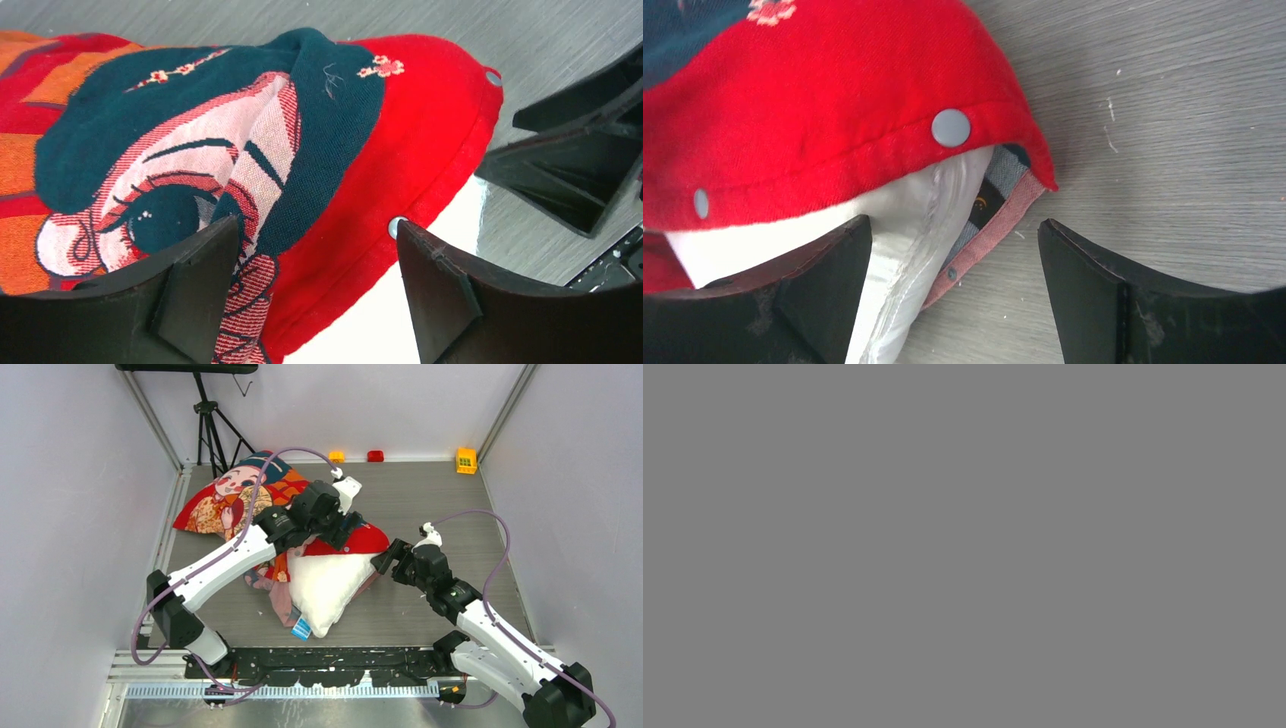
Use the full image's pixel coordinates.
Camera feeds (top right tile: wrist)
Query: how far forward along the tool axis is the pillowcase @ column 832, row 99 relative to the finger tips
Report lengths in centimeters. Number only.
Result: 1.7
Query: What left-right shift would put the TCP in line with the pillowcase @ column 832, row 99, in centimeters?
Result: left: 4.3
